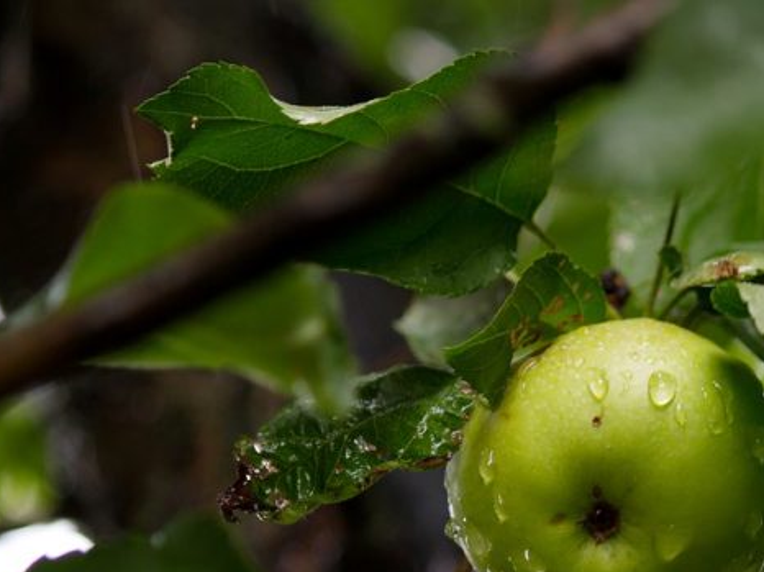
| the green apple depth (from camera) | 355 mm |
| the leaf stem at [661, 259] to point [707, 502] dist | 67 mm |
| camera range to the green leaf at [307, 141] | 385 mm |
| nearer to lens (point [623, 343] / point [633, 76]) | point [633, 76] |
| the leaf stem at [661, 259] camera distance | 400 mm |
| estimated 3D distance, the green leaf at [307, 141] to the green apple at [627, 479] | 92 mm |
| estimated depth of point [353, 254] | 384 mm |
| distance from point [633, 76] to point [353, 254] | 132 mm |
